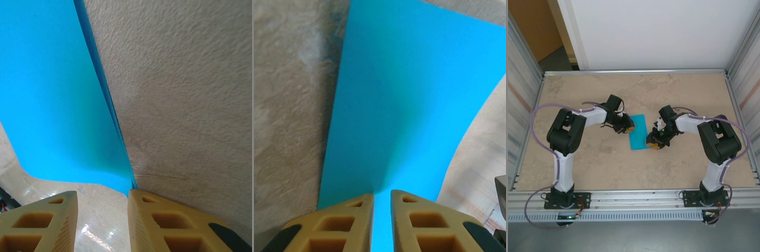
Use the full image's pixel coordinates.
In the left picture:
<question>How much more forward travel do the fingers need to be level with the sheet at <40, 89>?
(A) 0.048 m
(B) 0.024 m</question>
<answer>B</answer>
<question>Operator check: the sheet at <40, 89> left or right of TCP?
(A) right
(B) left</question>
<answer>B</answer>
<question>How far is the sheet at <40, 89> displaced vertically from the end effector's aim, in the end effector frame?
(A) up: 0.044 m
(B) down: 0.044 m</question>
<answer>A</answer>
